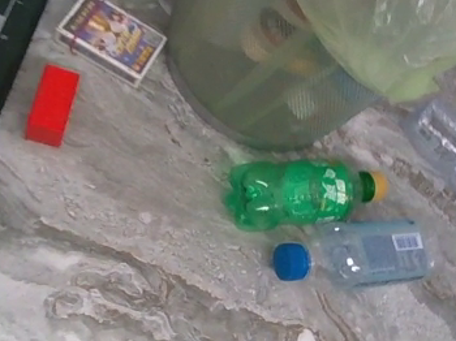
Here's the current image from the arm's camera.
Query: In a selfie-style mirrored version of this photo, is the red block at 57,85 on the left side?
Result: No.
Query: Which one would leave more free room on a small plate if set down on it, the blue cap at 292,260 or the green bottle at 304,190?
Result: The blue cap.
Query: To move the view from the red block at 57,85 over to the green bottle at 304,190, should the camera pan left or right?
Result: Right.
Query: If someone wrote a plus sign in front of their answer for the length of the green bottle at 304,190 minus the length of the blue cap at 292,260, did they err?
Result: No.
